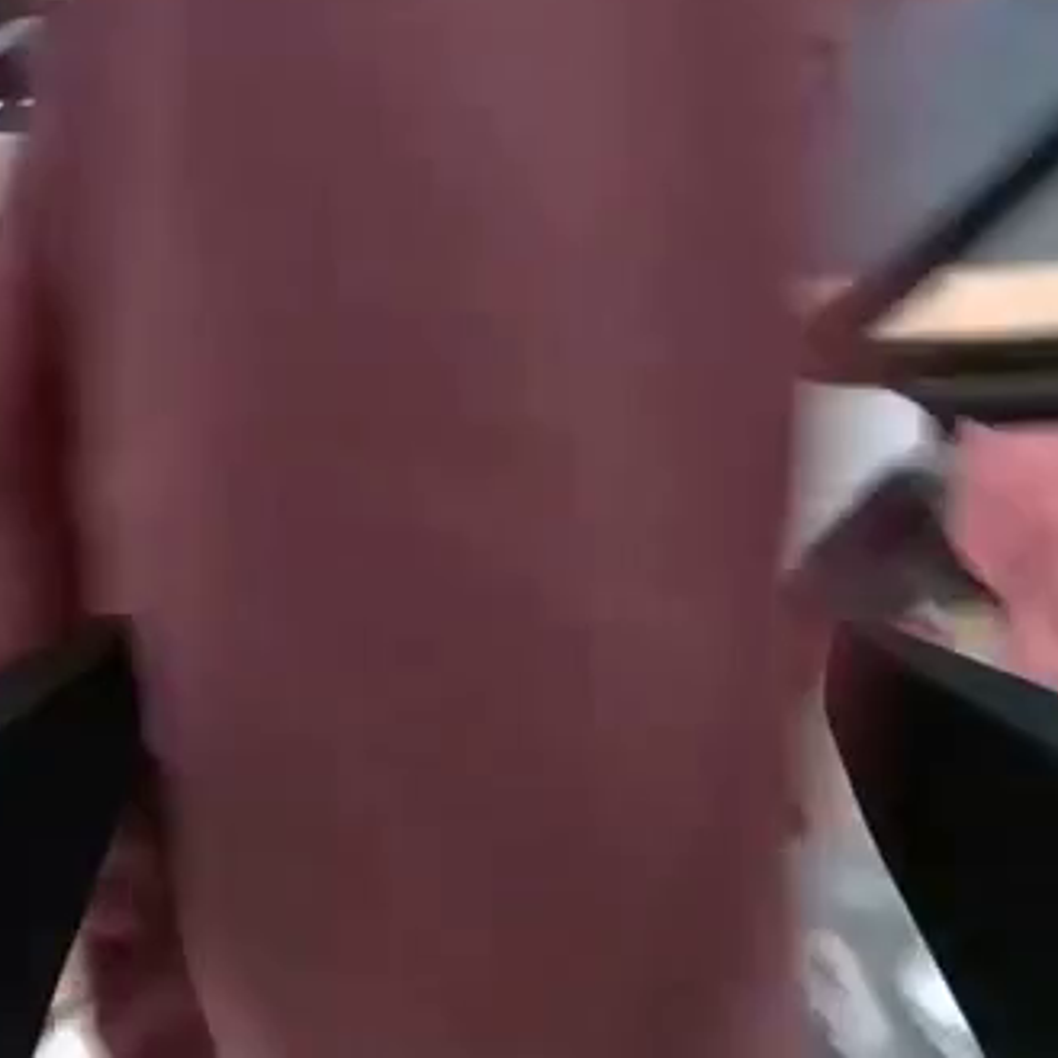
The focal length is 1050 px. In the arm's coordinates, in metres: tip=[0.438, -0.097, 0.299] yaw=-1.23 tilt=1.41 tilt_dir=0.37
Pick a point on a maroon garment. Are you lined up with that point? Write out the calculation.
Maroon garment: pixel (342, 400)
Going straight down, the gripper lands at: (494, 669)
Offset right in the image ≈ -0.008 m
Offset up in the image ≈ -0.009 m, after correcting for the viewing angle (in raw pixels, the point is above the landing spot)
Image right, in the arm's axes = (cos(yaw), sin(yaw)) = (cos(-1.23), sin(-1.23)) = (0.334, -0.942)
Image up, in the arm's axes = (-sin(yaw), cos(yaw)) = (0.942, 0.334)
Move = offset right × image right + offset up × image up = -0.008 × (0.334, -0.942) + (-0.009) × (0.942, 0.334) = (-0.011, 0.005) m
Goal = tip + move = (0.438, -0.097) + (-0.011, 0.005) = (0.427, -0.092) m
Distance to move = √((-0.011)² + 0.005²) = 0.012 m
Lined up (within 0.02 m)? 0.012 < 0.02, so yes
